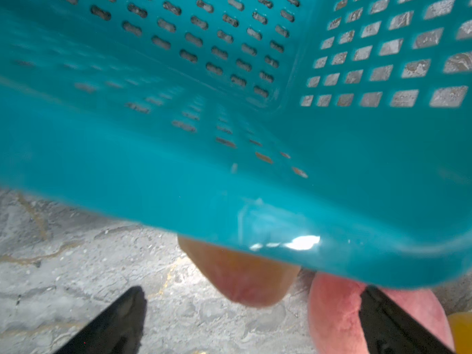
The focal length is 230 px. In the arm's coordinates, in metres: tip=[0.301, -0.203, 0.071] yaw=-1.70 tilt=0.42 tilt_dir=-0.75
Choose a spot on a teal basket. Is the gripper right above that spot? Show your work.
Teal basket: pixel (317, 123)
Where the gripper would land: (255, 300)
Gap right in the image ≈ 0.039 m
Gap up in the image ≈ 0.070 m
Image right, in the arm's axes = (cos(yaw), sin(yaw)) = (cos(-1.70), sin(-1.70)) = (-0.129, -0.992)
Image up, in the arm's axes = (-sin(yaw), cos(yaw)) = (0.992, -0.129)
Move = gap right × image right + gap up × image up = 0.039 × (-0.129, -0.992) + 0.070 × (0.992, -0.129) = (0.064, -0.048) m
Target = tip + move = (0.301, -0.203) + (0.064, -0.048) = (0.365, -0.251) m
Distance to move = √(0.064² + (-0.048)²) = 0.080 m
Lined up (within 0.02 m)? 0.080 ≥ 0.02, so no
